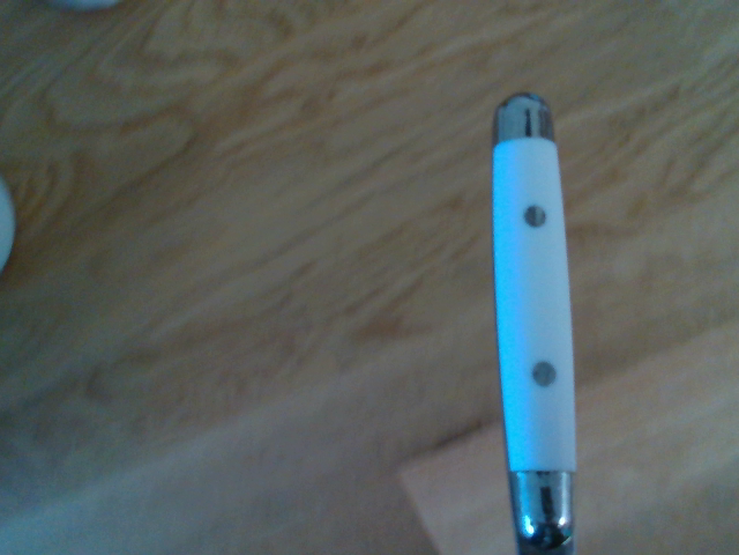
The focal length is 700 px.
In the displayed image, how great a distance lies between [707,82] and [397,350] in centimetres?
17.2

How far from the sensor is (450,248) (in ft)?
0.995

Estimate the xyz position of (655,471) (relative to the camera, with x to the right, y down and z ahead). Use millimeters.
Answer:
(115, 81, 285)

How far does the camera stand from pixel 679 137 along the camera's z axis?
295 millimetres

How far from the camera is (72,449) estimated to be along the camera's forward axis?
12.40 inches

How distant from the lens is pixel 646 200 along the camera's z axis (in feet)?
0.967

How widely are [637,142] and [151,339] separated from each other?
0.228 m

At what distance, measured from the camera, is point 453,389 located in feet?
0.976

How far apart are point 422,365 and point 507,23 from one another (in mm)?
154

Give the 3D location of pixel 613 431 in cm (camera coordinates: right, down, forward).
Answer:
(10.0, 6.6, 28.9)

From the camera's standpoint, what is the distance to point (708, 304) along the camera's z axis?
0.288 metres

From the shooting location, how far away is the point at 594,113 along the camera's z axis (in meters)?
0.300

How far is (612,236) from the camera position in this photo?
0.295m

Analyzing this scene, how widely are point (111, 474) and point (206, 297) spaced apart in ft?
0.288

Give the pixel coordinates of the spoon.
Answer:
[532,311]
